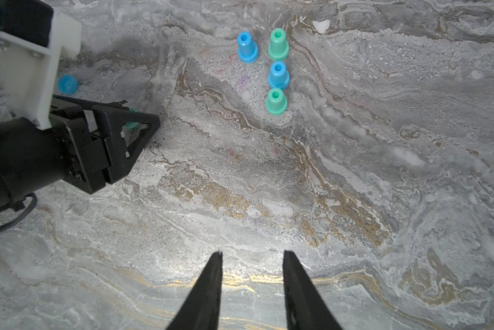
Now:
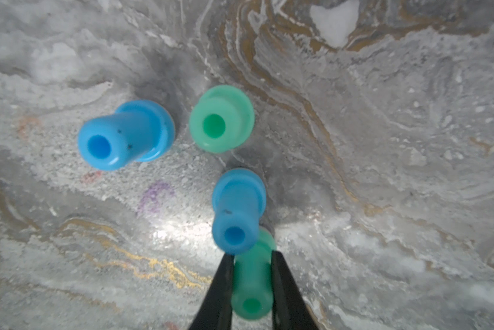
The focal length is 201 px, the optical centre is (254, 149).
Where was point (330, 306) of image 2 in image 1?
[315, 150]
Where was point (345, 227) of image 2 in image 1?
[324, 105]
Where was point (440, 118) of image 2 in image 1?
[364, 60]
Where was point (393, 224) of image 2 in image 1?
[347, 106]
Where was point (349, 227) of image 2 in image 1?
[326, 105]
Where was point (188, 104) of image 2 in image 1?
[264, 48]
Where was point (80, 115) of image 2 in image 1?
[225, 49]
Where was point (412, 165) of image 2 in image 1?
[354, 79]
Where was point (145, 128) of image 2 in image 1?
[253, 42]
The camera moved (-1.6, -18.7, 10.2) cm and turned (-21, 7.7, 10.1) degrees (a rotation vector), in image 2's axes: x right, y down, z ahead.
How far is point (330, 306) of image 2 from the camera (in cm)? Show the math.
Same point in image 1: (315, 150)
Lens distortion: small, but non-square pixels can throw off triangulation
Depth by eye ≈ 12.7 cm
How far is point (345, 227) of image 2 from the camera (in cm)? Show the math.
Same point in image 1: (324, 105)
Lens distortion: small
Corrected for the turn = (324, 105) rotated by (21, -7.7, -10.1) degrees = (287, 9)
Disparity in y = 9 - 227 = -218 px
Pixels from centre = 9 - 149 = -140 px
Depth = (focal length × move down - pixels from centre × move ahead) / disparity = (201 × (-18.7) - (-140) × 10.2) / (-218) = (-3758.7 - (-1428)) / (-218) = -2330.7 / (-218) = 10.7 cm
